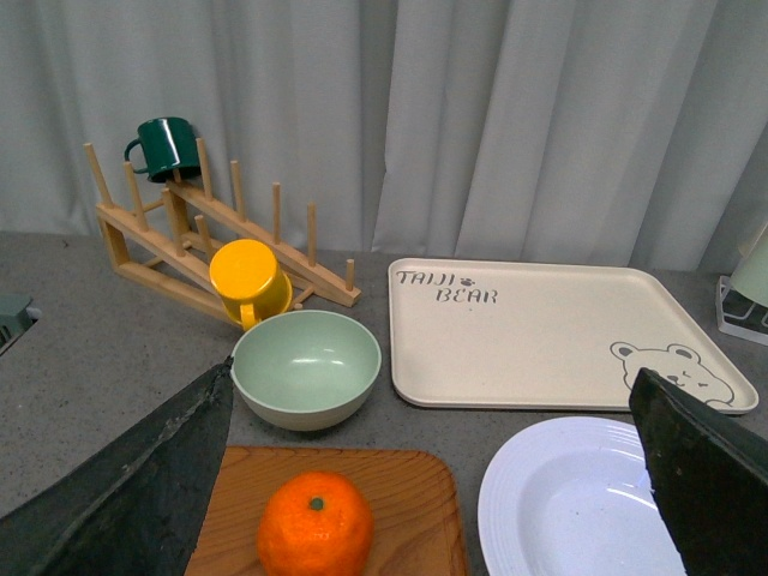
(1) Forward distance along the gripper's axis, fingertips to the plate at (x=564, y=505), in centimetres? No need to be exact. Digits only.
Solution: 17
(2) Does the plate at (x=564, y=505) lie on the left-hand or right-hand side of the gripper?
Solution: right
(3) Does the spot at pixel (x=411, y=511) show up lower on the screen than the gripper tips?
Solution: yes
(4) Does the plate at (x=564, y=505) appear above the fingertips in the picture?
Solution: no
